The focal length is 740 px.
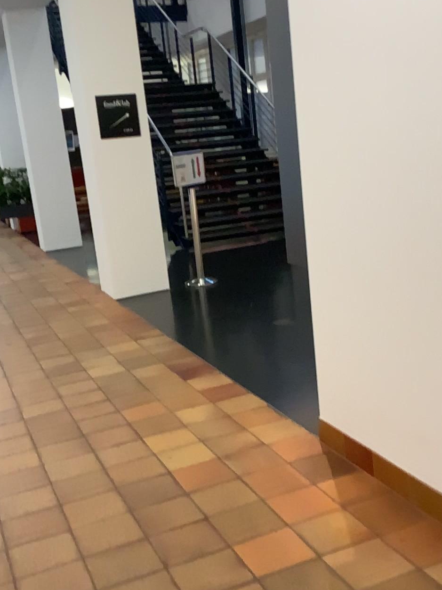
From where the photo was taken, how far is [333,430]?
11.4ft

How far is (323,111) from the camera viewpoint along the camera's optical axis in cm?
308

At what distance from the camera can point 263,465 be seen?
11.4 feet

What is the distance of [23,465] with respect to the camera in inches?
149

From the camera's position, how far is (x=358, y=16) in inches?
107

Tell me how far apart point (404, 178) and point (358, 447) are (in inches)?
52.0

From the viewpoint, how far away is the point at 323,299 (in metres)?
3.34

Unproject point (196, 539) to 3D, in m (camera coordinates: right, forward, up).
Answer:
(-0.09, 2.88, -0.95)

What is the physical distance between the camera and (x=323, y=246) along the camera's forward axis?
129 inches

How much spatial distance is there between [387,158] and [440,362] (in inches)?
30.2

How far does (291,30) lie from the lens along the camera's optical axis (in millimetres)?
3178

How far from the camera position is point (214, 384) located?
4.71 m

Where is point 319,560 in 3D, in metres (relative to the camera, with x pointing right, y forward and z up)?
(0.35, 2.63, -0.95)

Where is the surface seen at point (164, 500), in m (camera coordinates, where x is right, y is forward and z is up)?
(-0.24, 3.23, -0.89)
